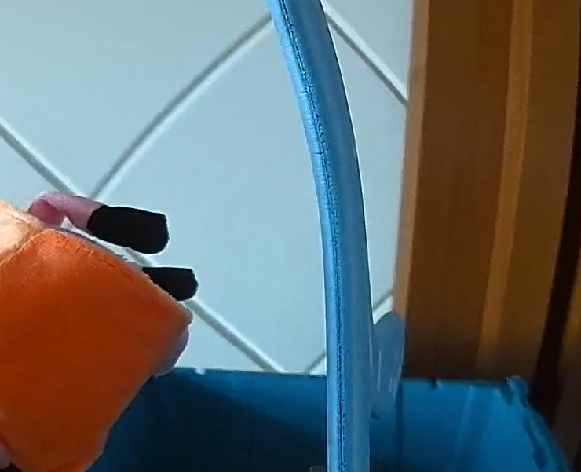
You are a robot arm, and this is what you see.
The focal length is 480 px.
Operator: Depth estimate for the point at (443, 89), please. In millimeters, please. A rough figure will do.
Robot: about 584 millimeters
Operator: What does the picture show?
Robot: A fuzzy orange object with black-tipped pink parts is at the left, near a blue plastic container and a curved blue strip, with a pale tiled wall and brown wood behind.
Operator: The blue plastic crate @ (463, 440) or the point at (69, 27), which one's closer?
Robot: the blue plastic crate @ (463, 440)
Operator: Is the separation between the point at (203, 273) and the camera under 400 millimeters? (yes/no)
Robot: no
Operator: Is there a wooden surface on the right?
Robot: Yes, there is a brown wooden surface on the right.
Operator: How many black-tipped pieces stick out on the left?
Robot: Two black-tipped pieces stick out on the left.
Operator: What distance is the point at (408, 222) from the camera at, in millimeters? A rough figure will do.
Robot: about 638 millimeters
